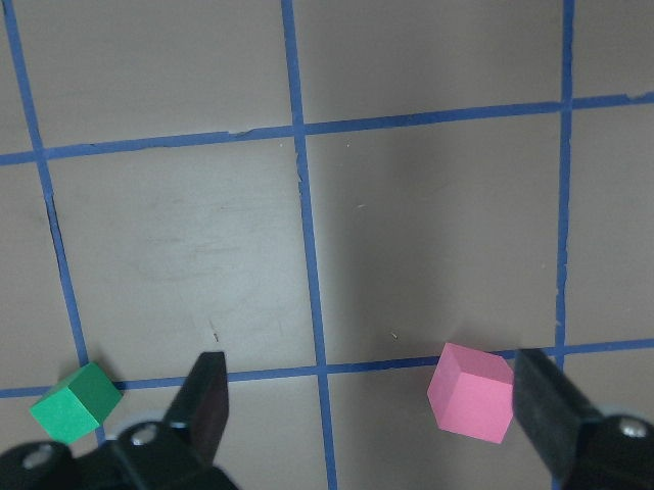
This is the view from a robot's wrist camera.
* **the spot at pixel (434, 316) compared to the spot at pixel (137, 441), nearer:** the spot at pixel (137, 441)
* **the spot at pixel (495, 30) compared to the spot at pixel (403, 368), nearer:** the spot at pixel (495, 30)
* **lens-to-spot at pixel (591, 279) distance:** 45.8 cm
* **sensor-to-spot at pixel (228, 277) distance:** 45.9 cm
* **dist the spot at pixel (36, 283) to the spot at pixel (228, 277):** 18.7 cm
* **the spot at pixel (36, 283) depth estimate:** 46.1 cm
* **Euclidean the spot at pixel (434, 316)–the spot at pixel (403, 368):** 6.2 cm
